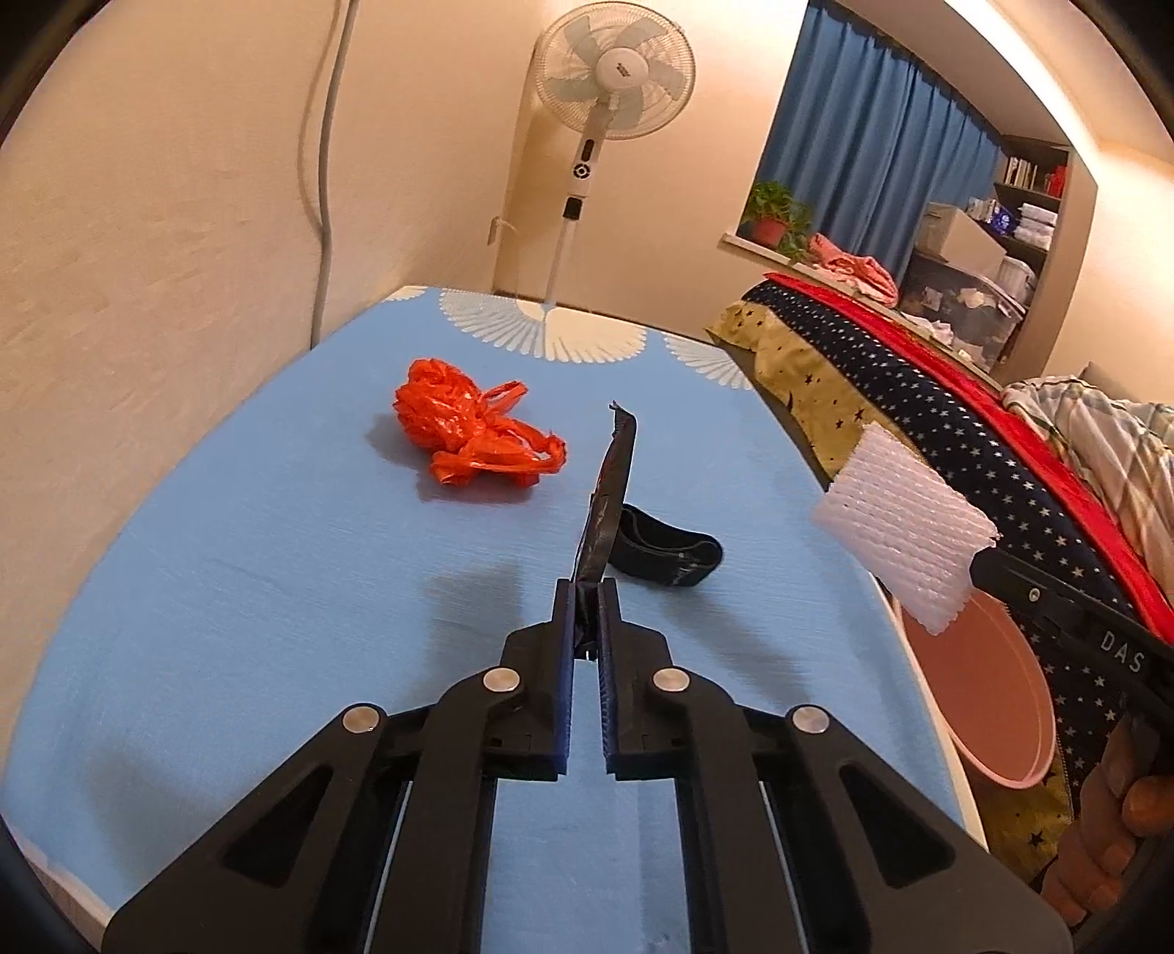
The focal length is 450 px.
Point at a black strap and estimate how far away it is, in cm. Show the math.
Location: (660, 547)
Opposite edges: (653, 583), (675, 527)
Apparent size = sqrt((675 - 653)^2 + (583 - 527)^2) = 60 px
Physical size ≈ 3.4 cm
Distance = focal length * physical size / apparent size = 450 * 3.4 / 60 = 25.5 cm
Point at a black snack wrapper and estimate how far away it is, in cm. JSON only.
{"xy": [608, 500], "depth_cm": 14.0}
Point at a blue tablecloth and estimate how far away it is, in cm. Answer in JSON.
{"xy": [257, 587], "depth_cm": 16.7}
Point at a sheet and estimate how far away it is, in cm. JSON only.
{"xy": [902, 529], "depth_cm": 16.7}
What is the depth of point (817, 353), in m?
0.758
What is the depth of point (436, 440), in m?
0.260
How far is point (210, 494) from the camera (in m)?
0.190
